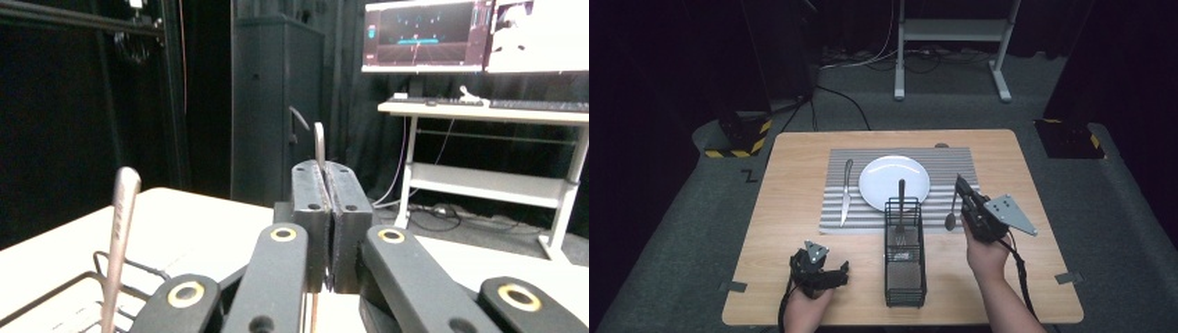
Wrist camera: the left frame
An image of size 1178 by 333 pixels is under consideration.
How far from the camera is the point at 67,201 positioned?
1158 millimetres

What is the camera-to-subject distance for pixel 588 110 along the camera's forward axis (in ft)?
3.753

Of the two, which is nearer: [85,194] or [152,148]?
[85,194]

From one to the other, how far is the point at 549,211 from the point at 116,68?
230.0 cm

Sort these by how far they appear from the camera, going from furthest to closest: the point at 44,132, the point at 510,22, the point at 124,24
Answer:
the point at 510,22, the point at 124,24, the point at 44,132

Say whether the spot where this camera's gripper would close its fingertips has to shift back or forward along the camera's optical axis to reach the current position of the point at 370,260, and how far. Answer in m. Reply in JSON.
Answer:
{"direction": "back", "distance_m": 0.043}

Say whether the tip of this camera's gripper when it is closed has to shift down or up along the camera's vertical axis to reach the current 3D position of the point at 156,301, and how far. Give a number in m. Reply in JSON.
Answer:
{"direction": "down", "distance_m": 0.017}

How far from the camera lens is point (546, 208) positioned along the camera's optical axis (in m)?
1.664

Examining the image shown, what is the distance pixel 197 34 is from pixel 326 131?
105.9cm

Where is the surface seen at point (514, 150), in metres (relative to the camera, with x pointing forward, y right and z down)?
(1.619, 1.193, -0.086)

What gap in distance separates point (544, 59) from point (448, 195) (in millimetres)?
903

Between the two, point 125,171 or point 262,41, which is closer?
point 125,171

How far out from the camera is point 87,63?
115.4 cm

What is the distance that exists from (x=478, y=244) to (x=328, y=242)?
1792 mm

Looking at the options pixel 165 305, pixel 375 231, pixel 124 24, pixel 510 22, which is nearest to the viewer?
pixel 165 305

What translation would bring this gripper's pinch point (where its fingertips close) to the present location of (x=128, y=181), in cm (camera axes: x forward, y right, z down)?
(5.4, -10.1, 0.2)

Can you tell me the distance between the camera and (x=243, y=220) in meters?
0.530

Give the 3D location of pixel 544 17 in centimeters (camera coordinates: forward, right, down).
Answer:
(132.3, 110.1, -65.8)

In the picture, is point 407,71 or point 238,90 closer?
point 238,90

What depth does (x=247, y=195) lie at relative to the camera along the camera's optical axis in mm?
1653

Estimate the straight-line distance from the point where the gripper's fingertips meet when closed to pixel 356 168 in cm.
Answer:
201.1

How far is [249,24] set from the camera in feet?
4.899

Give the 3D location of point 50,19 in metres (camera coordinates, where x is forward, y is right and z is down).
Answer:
(0.952, -0.772, -0.466)

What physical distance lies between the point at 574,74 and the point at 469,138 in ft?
1.675

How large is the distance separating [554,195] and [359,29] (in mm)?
1388

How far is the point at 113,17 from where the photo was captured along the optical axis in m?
1.208

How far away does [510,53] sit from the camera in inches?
55.37
